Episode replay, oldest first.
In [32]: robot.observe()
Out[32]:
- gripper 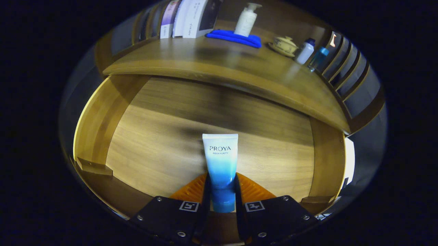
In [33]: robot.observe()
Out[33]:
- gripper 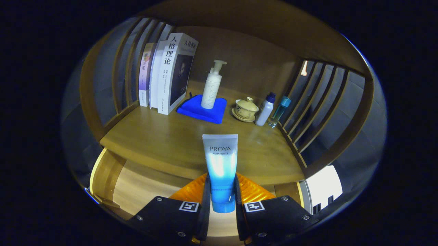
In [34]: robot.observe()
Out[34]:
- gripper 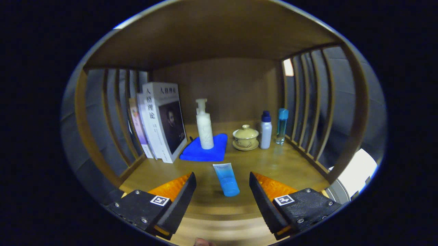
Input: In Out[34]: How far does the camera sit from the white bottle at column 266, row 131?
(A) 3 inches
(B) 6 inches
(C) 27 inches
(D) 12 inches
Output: D
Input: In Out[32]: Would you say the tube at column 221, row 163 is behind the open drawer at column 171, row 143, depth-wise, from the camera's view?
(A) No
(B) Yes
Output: A
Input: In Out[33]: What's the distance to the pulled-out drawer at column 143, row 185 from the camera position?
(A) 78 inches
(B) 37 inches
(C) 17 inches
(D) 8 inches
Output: D
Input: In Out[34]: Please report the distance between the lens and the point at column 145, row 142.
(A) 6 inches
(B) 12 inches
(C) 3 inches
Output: B
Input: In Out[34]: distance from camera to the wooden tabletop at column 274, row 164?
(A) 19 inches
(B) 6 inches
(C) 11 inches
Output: C
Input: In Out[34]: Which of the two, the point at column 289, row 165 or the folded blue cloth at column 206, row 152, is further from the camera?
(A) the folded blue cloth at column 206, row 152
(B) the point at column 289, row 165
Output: A
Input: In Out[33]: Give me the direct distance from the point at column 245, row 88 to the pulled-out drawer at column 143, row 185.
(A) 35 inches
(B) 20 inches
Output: B
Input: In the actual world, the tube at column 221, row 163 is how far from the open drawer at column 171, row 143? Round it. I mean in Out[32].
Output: 4 inches.
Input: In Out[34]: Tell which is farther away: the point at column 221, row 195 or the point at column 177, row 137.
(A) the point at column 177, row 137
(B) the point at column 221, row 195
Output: A
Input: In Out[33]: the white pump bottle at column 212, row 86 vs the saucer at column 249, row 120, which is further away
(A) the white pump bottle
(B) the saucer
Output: B
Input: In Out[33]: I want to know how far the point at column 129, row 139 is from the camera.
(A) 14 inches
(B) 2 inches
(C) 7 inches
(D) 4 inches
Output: C
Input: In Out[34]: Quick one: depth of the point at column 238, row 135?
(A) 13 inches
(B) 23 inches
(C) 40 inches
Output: A
